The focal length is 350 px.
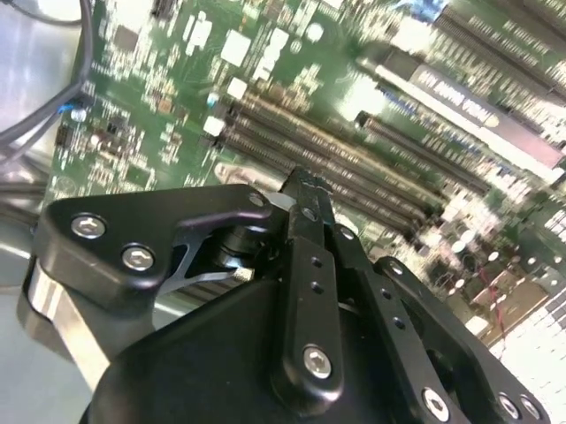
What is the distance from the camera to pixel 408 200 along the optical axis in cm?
22.1

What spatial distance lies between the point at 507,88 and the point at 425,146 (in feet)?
0.165

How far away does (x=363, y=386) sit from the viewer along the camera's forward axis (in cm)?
6.9

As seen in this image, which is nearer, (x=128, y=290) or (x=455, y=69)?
(x=128, y=290)

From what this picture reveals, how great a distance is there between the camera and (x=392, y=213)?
0.743ft

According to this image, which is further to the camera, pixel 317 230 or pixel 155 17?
pixel 155 17

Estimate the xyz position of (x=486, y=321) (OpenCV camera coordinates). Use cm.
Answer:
(14.0, 7.6, 23.7)

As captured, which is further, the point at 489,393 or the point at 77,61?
the point at 77,61

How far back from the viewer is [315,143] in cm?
20.5

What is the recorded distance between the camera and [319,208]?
13.4 cm

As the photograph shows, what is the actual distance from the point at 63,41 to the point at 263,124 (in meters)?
0.121

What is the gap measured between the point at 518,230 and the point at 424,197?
74 mm

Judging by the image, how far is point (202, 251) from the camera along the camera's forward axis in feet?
0.346

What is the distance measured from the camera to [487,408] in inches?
2.96

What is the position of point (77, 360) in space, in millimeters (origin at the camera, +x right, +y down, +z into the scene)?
(-39, 29, 66)

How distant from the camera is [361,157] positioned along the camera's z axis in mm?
209

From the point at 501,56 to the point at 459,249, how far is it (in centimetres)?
11.8
